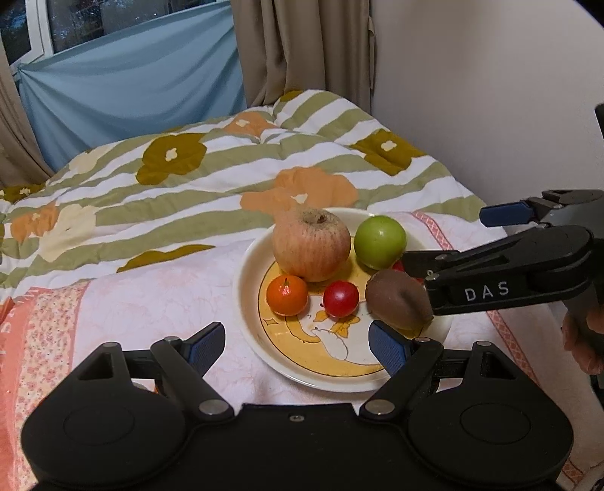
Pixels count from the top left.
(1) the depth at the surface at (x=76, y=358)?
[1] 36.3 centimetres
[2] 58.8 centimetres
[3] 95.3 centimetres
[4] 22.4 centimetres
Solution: [4] 22.4 centimetres
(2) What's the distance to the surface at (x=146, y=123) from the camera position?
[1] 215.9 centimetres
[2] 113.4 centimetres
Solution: [2] 113.4 centimetres
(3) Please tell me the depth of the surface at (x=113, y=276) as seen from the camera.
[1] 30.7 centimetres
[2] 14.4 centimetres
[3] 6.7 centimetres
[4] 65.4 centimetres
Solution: [1] 30.7 centimetres
